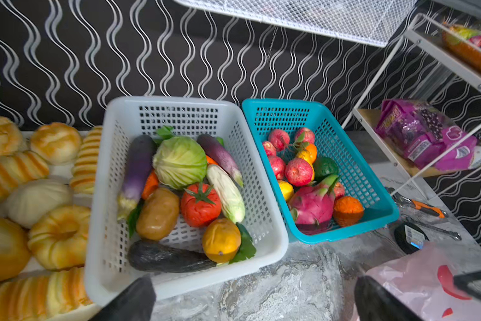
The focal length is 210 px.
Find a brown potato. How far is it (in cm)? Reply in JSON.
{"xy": [158, 213], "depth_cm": 34.6}
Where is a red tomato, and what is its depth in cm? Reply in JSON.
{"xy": [200, 205], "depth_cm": 36.5}
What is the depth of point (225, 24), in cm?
42.0
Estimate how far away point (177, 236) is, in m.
0.39
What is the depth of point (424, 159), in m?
0.40
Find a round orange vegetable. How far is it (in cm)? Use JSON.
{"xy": [221, 239], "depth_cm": 33.0}
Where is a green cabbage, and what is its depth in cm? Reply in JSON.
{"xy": [180, 162], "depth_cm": 38.3}
